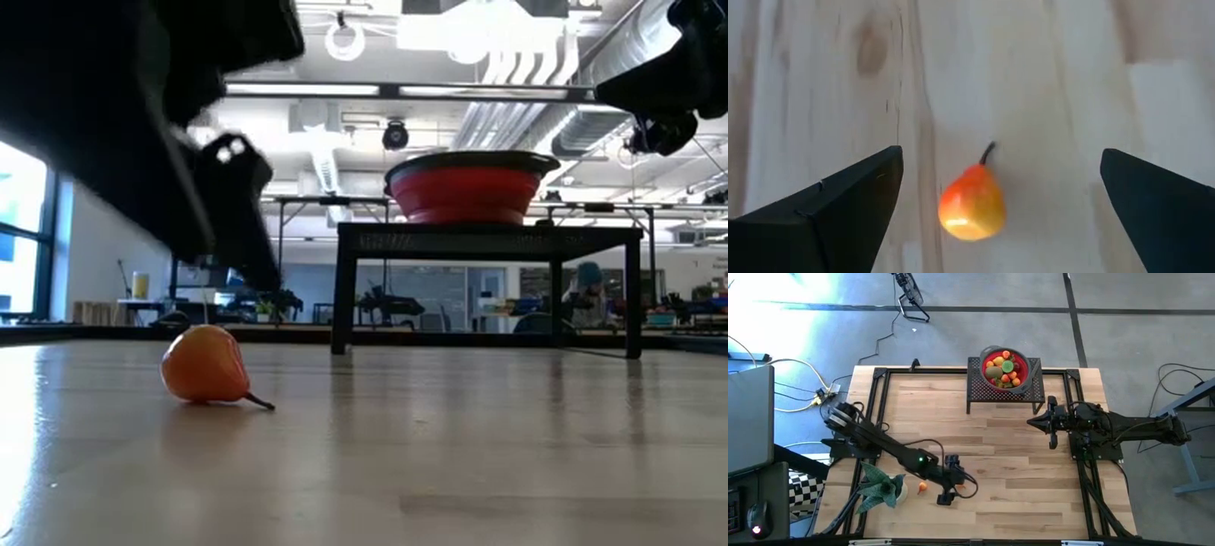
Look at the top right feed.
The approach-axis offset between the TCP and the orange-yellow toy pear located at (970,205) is 10 millimeters.
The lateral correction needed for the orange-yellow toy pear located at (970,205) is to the left.
